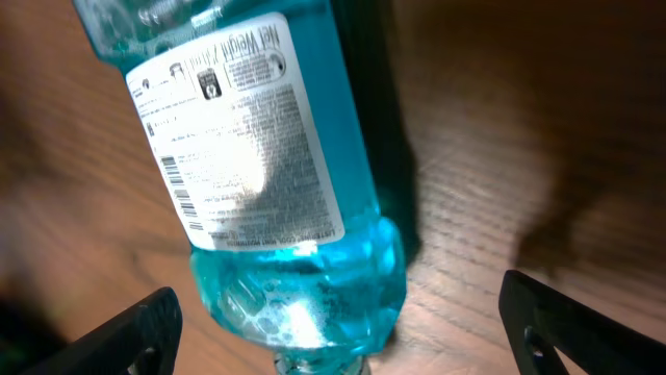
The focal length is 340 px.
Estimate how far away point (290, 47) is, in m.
0.073
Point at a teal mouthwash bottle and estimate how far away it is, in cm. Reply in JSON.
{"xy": [230, 64], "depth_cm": 7.5}
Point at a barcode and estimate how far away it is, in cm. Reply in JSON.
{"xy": [170, 165], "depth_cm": 9.3}
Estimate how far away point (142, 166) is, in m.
0.161
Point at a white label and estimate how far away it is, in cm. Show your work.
Position in the image: (219, 90)
Endpoints: (203, 37), (261, 249)
Apparent span = √((261 − 203)² + (249 − 37)²) = 220 px
True span ≈ 5.4 cm
Distance = focal length × true span ÷ apparent span = 340 × 5.4 ÷ 220 = 8.3 cm
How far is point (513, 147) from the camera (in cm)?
8.9
